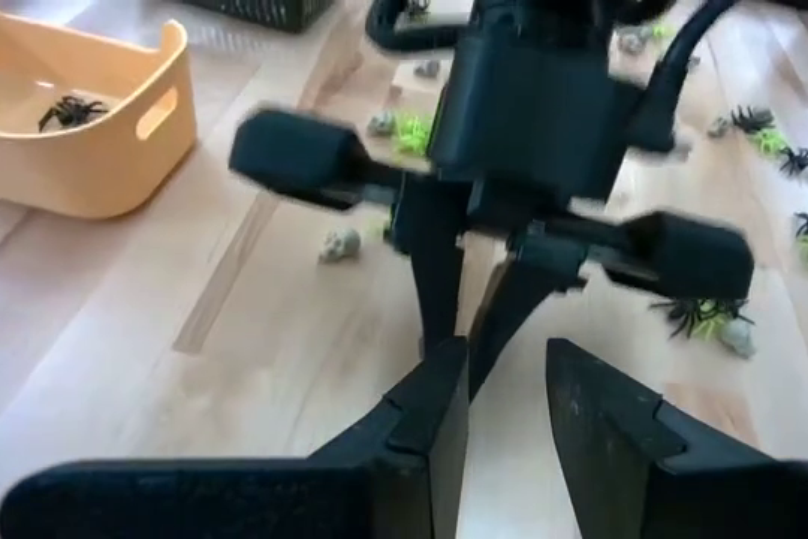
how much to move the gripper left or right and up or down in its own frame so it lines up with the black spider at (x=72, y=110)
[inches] 9.0 in to the left; 2.0 in up
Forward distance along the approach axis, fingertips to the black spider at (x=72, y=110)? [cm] around 18.4 cm
